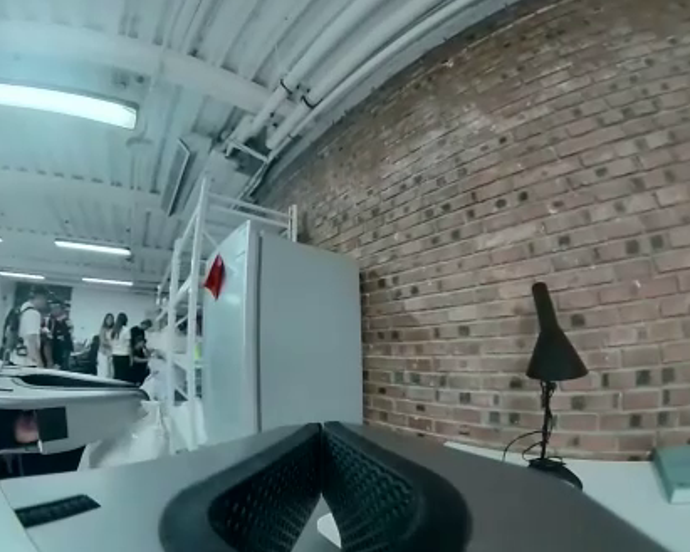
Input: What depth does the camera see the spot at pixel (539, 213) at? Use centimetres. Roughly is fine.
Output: 69 centimetres
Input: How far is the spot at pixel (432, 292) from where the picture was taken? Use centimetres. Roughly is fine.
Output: 92 centimetres
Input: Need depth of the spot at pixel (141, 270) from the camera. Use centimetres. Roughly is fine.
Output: 398 centimetres
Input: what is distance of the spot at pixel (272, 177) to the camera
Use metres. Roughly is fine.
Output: 2.07 metres
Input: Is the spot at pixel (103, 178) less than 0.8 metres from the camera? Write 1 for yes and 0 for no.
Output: 0
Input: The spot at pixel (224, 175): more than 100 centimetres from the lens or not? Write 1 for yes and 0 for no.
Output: 1
